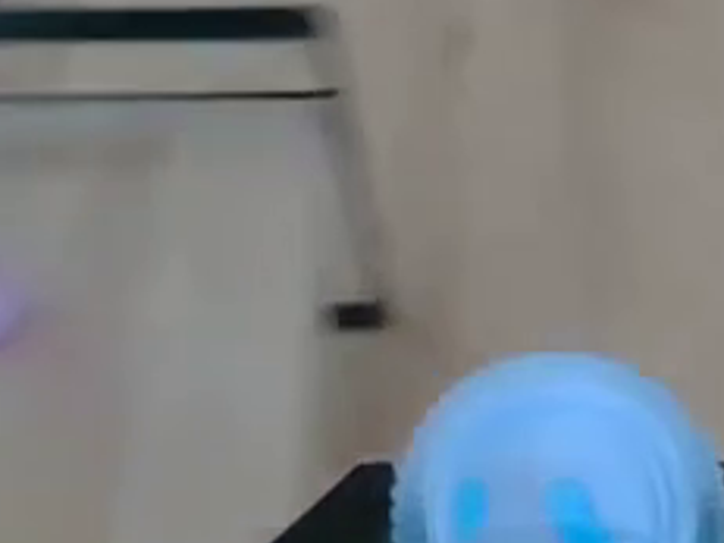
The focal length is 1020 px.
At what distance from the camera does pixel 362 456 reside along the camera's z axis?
1.320ft

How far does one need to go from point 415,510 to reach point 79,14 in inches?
8.70

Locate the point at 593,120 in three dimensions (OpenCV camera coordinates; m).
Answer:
(0.105, -0.067, 0.452)

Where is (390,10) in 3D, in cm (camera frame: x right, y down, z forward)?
(1.5, -12.3, 48.9)

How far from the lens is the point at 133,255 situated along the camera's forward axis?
0.284 m

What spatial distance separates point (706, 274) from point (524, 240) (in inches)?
3.06

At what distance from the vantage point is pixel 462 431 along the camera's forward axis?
91 mm

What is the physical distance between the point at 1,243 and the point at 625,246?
0.252 m

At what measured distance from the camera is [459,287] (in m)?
0.428

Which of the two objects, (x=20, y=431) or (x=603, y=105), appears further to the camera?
(x=603, y=105)

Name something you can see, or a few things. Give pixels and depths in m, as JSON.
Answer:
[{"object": "small white-capped medicine bottle", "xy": [556, 532], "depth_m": 0.087}, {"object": "cap", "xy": [556, 453], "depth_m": 0.089}]

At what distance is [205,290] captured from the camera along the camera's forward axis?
0.908 ft

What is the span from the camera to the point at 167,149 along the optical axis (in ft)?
0.972

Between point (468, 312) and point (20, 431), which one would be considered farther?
point (468, 312)

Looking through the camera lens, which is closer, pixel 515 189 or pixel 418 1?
pixel 515 189

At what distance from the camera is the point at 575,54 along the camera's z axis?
1.533 ft

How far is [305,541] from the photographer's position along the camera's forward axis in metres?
0.083

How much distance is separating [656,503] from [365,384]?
33.0cm
